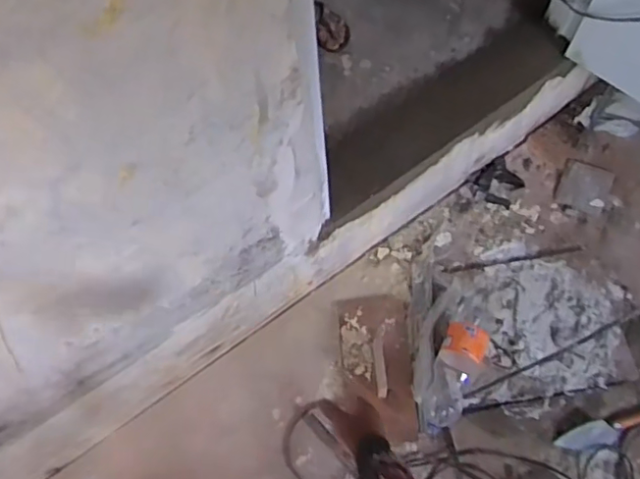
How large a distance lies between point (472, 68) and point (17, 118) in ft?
4.029

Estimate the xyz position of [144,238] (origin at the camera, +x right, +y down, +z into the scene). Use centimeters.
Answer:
(-28.1, -0.2, 94.7)

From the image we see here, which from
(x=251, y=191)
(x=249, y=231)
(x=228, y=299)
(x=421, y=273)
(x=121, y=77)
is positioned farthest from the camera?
(x=421, y=273)

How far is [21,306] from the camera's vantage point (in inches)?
34.38

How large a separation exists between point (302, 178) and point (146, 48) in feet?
1.669

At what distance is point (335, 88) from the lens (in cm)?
154.3

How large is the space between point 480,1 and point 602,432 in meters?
1.274

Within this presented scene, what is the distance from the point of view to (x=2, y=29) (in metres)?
0.540

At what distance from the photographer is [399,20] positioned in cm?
163.6

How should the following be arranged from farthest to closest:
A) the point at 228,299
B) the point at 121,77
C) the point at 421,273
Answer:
1. the point at 421,273
2. the point at 228,299
3. the point at 121,77

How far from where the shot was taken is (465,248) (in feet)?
5.671

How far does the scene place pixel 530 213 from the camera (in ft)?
5.860

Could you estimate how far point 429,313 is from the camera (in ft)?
5.349

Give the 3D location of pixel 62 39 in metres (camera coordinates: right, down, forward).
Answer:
(-0.255, -0.198, 0.584)

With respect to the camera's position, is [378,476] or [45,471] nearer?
[378,476]

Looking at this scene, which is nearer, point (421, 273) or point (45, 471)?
point (45, 471)

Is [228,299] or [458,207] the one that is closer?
[228,299]

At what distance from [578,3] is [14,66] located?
1.313 meters

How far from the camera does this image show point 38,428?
125.6 centimetres

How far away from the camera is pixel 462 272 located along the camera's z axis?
172.3 cm

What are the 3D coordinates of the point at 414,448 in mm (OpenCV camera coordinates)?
(250, 551, 1560)

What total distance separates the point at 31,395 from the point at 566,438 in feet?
4.556

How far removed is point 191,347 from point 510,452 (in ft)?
3.081
